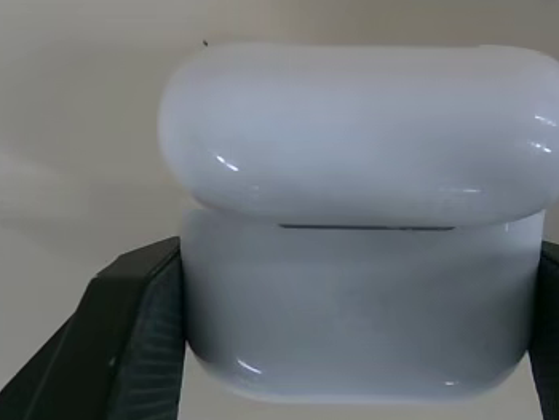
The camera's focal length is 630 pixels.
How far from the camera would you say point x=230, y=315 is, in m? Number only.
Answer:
0.087
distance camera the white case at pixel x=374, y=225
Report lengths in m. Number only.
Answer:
0.079
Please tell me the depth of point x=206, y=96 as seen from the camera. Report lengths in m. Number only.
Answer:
0.074
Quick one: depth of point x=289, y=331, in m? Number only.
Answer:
0.086
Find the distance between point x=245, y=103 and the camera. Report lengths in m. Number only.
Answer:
0.073
